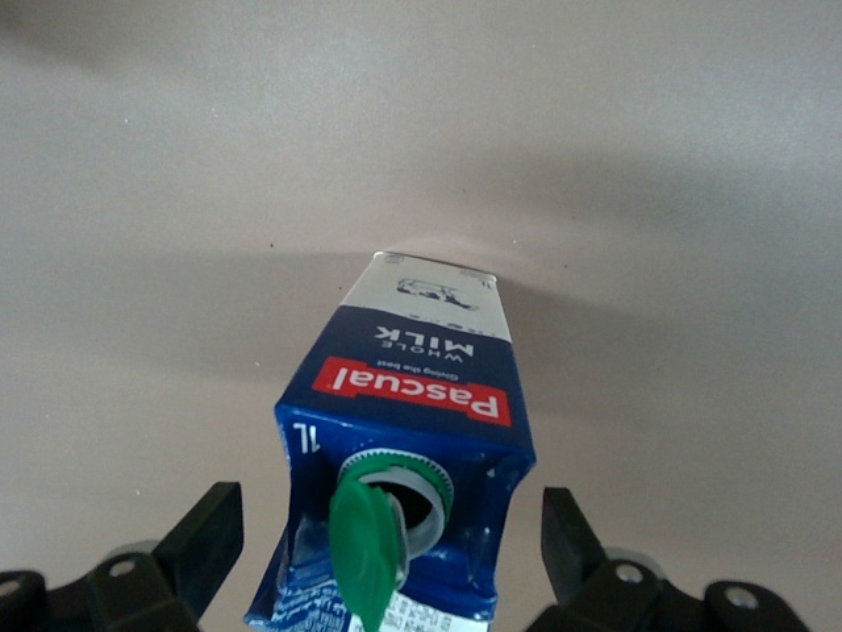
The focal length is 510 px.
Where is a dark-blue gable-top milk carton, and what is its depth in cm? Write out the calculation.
Position in the image: (401, 411)
Edges: (282, 434), (528, 470)
Span in the image = √((528 - 282)² + (470 - 434)²) = 249 px
Physical span ≈ 6.3 cm
Depth = focal length · physical span / span in the image = 510 · 6.3 / 249 = 12.9 cm
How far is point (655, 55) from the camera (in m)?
0.262
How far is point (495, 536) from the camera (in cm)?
13.4
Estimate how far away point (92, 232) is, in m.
0.312
